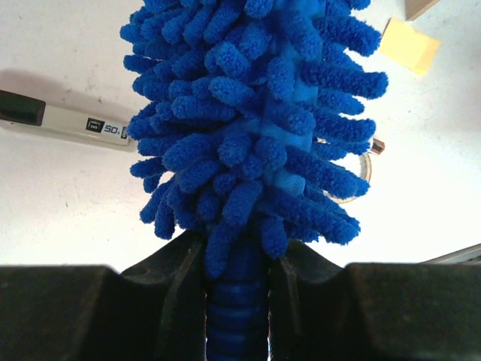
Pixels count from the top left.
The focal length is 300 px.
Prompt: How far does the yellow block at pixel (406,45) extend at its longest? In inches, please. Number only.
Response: 3

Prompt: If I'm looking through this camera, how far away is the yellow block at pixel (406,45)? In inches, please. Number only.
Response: 16

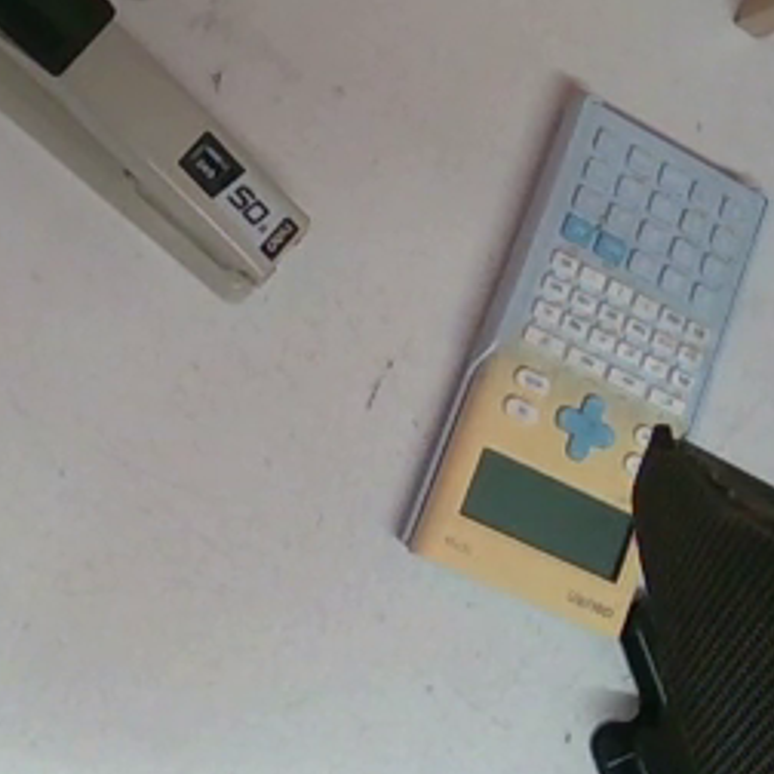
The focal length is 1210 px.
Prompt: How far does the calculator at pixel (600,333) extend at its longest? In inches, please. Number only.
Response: 6

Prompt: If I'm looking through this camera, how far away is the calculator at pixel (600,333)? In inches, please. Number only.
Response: 15

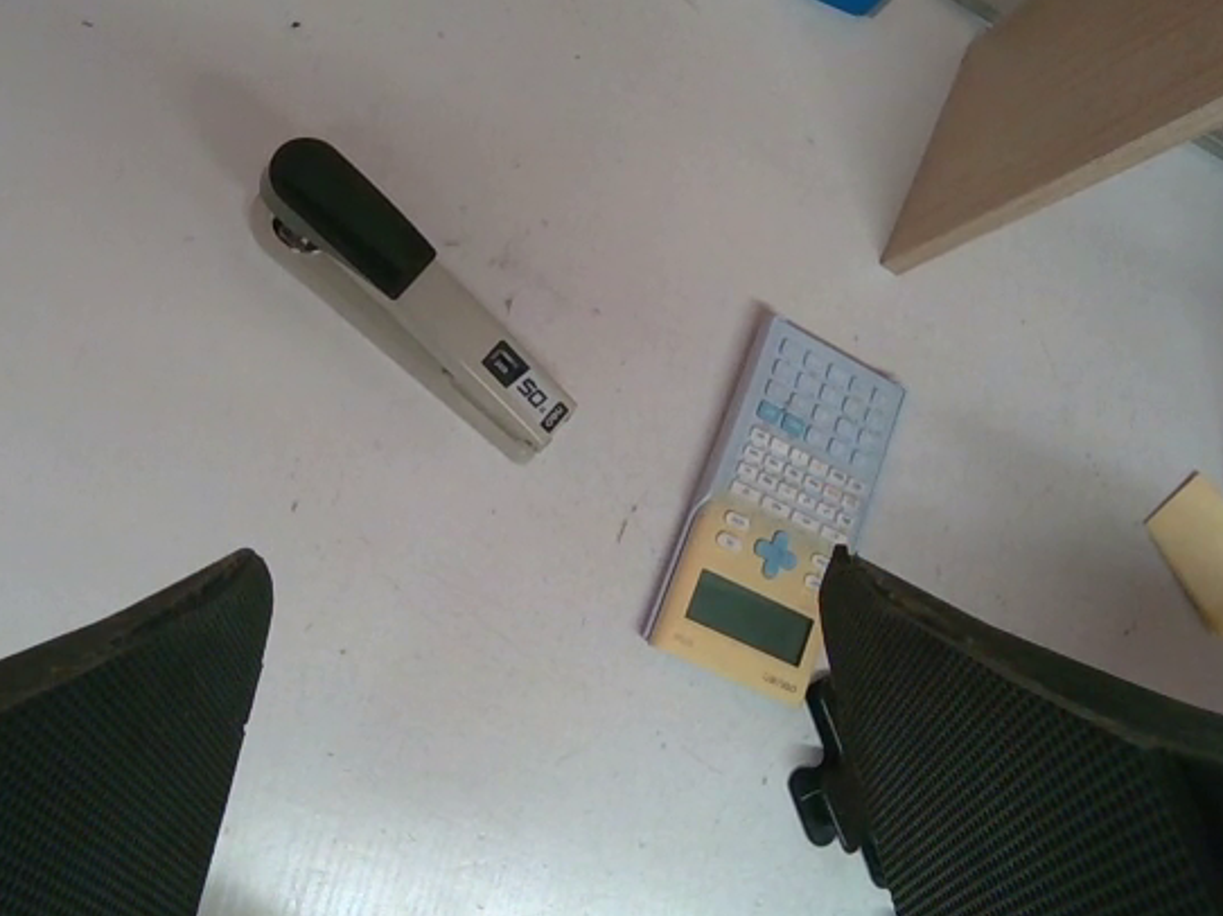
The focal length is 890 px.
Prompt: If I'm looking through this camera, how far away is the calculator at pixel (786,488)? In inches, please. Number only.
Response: 16

